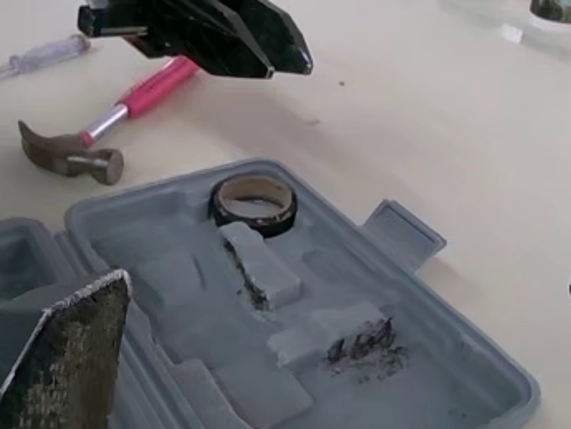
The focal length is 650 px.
Query: Of pixel 212,153 and pixel 318,356, is the latter farther from the camera?
Options: Yes | No
Result: No
Query: Distance of pixel 350,199 from camera < 20 cm?
Options: No | Yes
Result: No
Query: Which is further into the scene, pixel 275,133 or pixel 302,385?
Options: pixel 302,385 | pixel 275,133
Result: pixel 275,133
